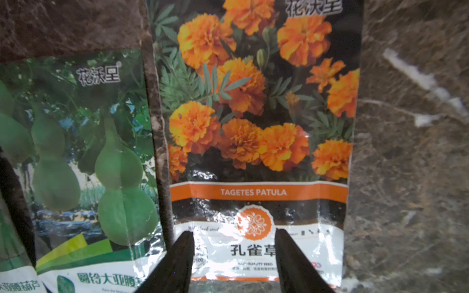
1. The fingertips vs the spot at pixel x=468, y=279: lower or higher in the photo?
higher
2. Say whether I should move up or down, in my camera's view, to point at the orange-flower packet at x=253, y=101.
up
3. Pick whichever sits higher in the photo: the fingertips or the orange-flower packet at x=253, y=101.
the orange-flower packet at x=253, y=101
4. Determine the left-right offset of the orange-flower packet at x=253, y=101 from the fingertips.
right: 0.011 metres
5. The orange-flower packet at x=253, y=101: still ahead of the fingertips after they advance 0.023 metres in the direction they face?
yes
